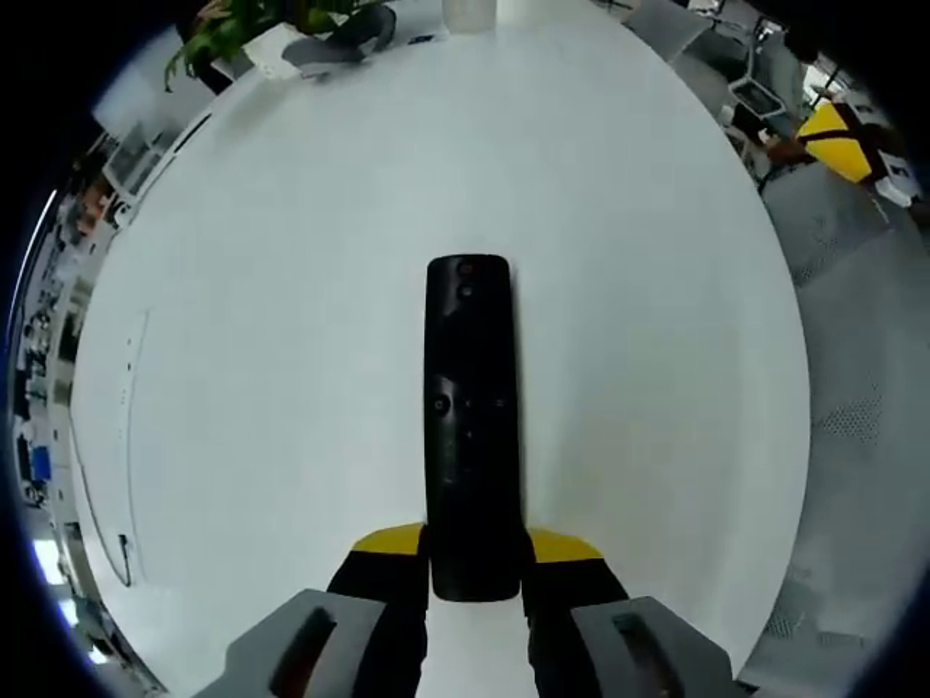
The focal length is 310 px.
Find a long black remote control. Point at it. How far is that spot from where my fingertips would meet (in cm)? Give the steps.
Where the fingertips would meet: at (475, 493), depth ≈ 12.4 cm
Long black remote control: at (475, 531), depth ≈ 10.5 cm
Forward = object depth - fingertip depth = 10.5 - 12.4 = -1.9 cm
Right of the fingertips ≈ 0.1 cm
Down from the fingertips ≈ 0.8 cm
Total distance = √(forward² + right² + down²) = √((-1.9)² + 0.1² + 0.8²) = 2.1 cm
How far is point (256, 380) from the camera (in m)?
0.140
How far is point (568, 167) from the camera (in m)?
0.156
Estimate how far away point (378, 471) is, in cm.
12.9
